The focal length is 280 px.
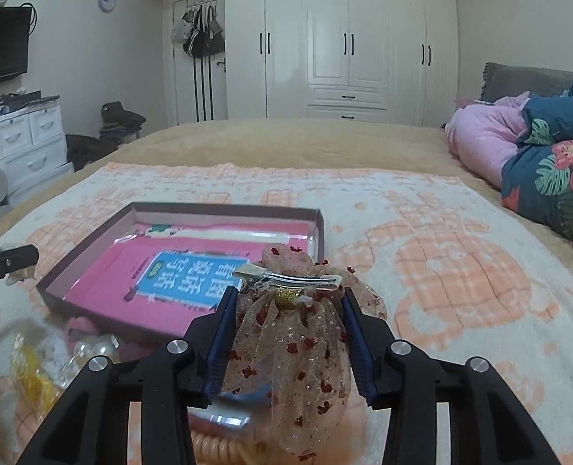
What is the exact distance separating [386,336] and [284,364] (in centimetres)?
3.7

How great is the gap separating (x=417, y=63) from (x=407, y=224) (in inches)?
101.99

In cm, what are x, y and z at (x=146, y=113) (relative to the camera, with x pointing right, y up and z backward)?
(-157.4, 133.0, -259.4)

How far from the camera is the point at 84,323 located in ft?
0.612

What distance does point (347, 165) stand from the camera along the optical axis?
0.687 metres

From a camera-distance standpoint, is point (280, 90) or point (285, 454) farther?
point (280, 90)

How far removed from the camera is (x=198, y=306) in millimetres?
257

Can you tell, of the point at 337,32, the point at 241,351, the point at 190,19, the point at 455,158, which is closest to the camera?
the point at 241,351

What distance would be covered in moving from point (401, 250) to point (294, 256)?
24.1cm

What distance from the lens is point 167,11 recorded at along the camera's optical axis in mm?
2334

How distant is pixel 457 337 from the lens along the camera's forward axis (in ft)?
0.670

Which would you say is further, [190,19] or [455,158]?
[190,19]

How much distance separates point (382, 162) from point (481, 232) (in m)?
0.414

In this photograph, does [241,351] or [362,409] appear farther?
[362,409]

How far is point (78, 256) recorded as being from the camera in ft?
0.919

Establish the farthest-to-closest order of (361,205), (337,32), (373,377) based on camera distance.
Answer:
(337,32) > (361,205) > (373,377)

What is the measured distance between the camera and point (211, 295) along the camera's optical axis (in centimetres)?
27.0

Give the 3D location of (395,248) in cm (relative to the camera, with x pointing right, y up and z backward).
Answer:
(14.1, -2.2, -33.6)

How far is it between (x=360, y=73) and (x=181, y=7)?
7.697ft

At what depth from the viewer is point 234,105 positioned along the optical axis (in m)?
2.479

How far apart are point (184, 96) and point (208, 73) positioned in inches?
17.14

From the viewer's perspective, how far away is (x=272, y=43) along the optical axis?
2.156 metres

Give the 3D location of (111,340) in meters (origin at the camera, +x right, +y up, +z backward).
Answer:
(-0.142, -0.088, -0.177)
